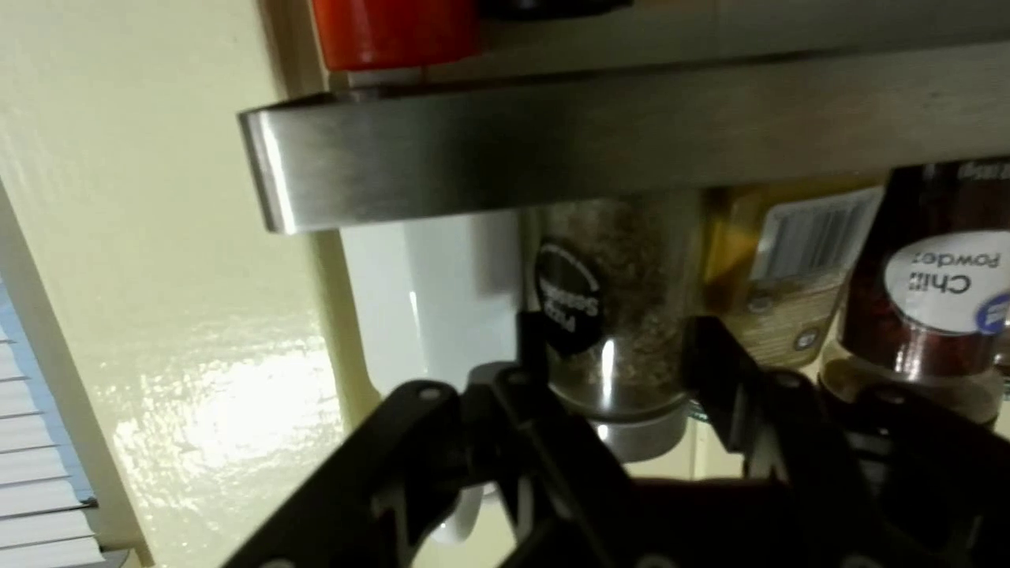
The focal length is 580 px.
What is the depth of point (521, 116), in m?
0.114
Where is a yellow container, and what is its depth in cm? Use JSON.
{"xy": [789, 268], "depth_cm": 15.7}
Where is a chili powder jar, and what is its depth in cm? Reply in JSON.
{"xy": [931, 284], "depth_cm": 15.9}
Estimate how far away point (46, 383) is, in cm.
30.5
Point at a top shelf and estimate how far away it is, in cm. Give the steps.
Position in the image: (632, 139)
Opposite edges: (623, 76), (635, 192)
Size in pixels = sqrt((635 - 623)^2 + (192 - 76)^2) = 117 px
Actual size: about 2.3 cm
Depth = focal length * actual size / size in pixels = 580 * 2.3 / 117 = 11.4 cm
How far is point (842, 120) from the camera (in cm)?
12.4
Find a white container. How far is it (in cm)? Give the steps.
Position in the image: (443, 300)
Opposite edges: (357, 314), (521, 296)
Size in pixels = sqrt((521 - 357)^2 + (314 - 296)^2) = 165 px
Actual size: about 4.8 cm
Depth = focal length * actual size / size in pixels = 580 * 4.8 / 165 = 16.9 cm
